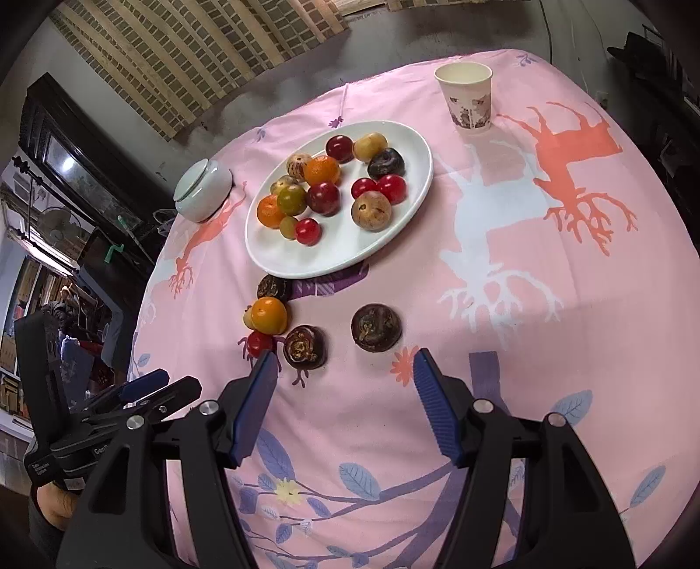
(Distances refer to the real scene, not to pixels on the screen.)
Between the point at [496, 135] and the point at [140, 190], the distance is 166.0 cm.
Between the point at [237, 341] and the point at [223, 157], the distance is 53.8 cm.
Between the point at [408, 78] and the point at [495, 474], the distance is 56.9 cm.
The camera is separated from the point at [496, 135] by 26.2 cm.
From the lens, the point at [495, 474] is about 4.6 cm away.
